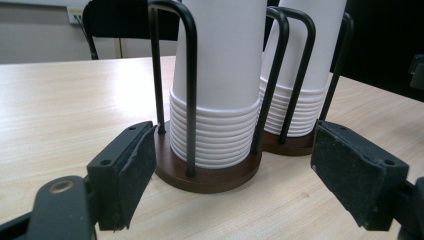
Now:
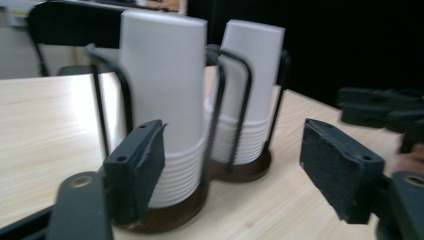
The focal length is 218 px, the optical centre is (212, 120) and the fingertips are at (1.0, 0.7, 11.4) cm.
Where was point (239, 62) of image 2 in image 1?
[300, 19]
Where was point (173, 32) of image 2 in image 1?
out of view
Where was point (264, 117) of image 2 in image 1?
[322, 86]
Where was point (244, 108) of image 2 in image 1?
[303, 71]
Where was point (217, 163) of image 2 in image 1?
[269, 133]
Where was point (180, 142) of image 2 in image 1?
[235, 99]
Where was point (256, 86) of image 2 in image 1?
[315, 49]
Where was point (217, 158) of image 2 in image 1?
[269, 128]
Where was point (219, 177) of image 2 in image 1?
[268, 149]
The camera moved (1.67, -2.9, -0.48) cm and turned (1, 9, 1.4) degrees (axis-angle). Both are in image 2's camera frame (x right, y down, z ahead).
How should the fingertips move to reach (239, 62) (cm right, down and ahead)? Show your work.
Same point in image 1: (300, 19)
Lens distortion: small
Without the rotation = (300, 19) rotated by (-1, -9, -1.4) degrees = (259, 27)
Parallax in y = 27 - 62 = -35 px
Pixels from centre = 27 - 120 = -93 px
Depth = (focal length * move down - pixels from centre * move ahead) / parallax = (218 * (-2.9) - (-93) * (-0.48)) / (-35) = (-632.2 - 44.64) / (-35) = -676.84 / (-35) = 19.3 cm
Right of the camera = (x - centre x) * depth / focal length = (239 - 212) * 19.3 / 218 = 2.4 cm
Down from the camera = (y - centre y) * depth / focal length = (62 - 120) * 19.3 / 218 = -5.1 cm
Offset = (right, down, depth) - fingertips = (2.4, -5.1, 19.3) - (1.0, 0.7, 11.4) = (1.4, -5.8, 7.9) cm
Would closing now pinch that exact spot? no
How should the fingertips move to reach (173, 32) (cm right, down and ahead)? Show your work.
Same point in image 1: out of view, so can't triangulate
Estimated depth: about 12.6 cm
Right of the camera = (x - centre x) * depth / focal length = (173 - 212) * 12.6 / 218 = -2.3 cm
Down from the camera = (y - centre y) * depth / focal length = (32 - 120) * 12.6 / 218 = -5.1 cm
Offset = (right, down, depth) - fingertips = (-2.3, -5.1, 12.6) - (1.0, 0.7, 11.4) = (-3.3, -5.8, 1.2) cm
Would closing now pinch that exact spot? no
